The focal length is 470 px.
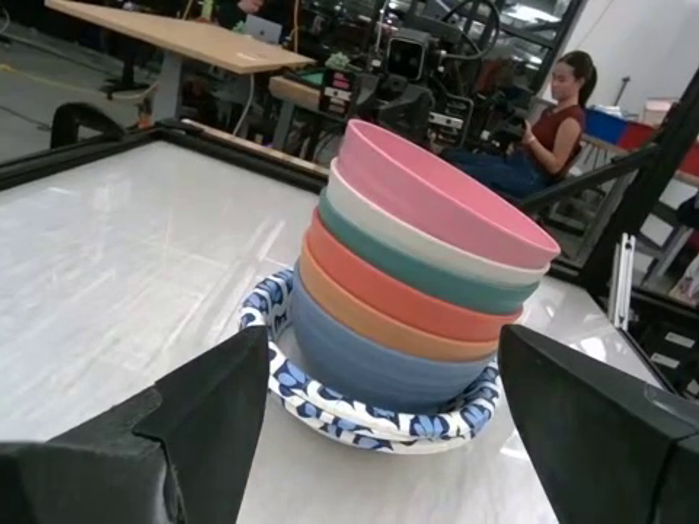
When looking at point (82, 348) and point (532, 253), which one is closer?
point (532, 253)

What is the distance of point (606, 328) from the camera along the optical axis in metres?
0.709

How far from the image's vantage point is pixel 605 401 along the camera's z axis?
0.070 m

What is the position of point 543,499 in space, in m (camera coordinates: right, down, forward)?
(0.142, 0.174, 0.342)

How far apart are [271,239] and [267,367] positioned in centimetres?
49.2

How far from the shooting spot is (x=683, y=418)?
0.064 m

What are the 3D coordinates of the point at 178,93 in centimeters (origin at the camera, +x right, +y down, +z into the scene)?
(-80.5, -79.0, 219.3)

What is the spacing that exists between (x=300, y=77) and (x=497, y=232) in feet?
8.135

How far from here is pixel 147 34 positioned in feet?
6.813

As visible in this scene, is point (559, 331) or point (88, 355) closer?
point (88, 355)

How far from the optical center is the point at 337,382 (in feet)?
0.941

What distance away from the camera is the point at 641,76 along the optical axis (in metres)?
3.658

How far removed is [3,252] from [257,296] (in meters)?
0.233

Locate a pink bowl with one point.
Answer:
[455,197]

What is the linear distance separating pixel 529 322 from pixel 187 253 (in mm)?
434

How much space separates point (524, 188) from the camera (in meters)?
2.407

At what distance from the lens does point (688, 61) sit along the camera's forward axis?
354.0cm

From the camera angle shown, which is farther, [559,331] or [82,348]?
[559,331]
